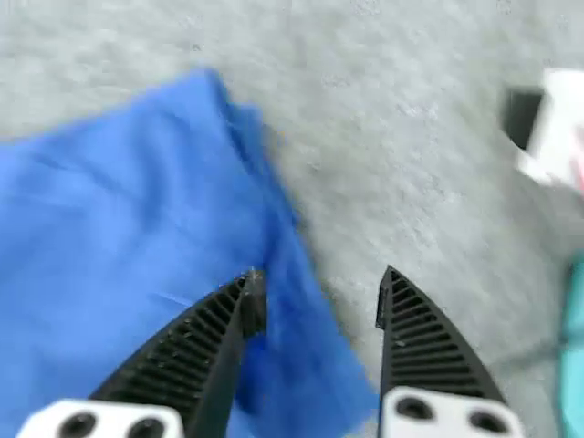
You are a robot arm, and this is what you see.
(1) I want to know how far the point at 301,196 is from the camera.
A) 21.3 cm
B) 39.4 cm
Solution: A
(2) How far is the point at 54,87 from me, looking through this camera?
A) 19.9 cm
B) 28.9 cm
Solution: A
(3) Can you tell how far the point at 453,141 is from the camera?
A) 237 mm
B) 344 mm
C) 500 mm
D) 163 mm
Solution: A
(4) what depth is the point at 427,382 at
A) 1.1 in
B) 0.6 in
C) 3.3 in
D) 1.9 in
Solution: C
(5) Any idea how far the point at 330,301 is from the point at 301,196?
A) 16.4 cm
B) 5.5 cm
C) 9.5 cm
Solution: B
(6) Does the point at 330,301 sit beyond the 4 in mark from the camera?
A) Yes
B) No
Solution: A
